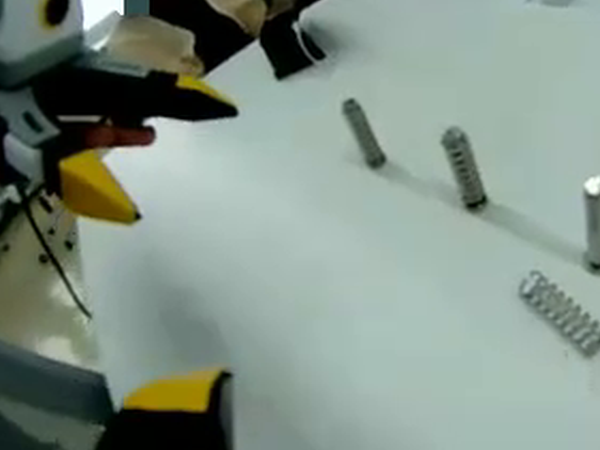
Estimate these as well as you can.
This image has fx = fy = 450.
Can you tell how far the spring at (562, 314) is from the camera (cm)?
18.3 cm
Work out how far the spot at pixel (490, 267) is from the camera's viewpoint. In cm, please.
23.0 cm
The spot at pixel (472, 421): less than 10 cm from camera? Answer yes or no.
no
